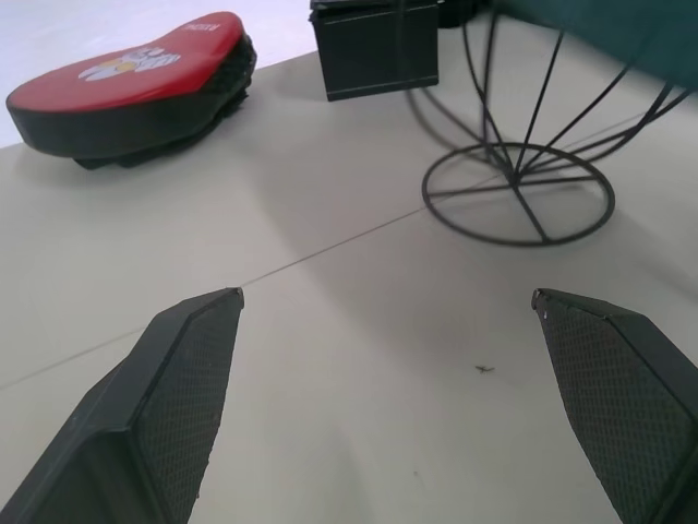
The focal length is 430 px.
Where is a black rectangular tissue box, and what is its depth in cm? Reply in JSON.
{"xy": [362, 60], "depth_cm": 43.5}
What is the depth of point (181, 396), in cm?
6.8
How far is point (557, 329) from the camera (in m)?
0.092
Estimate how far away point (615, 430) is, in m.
0.072
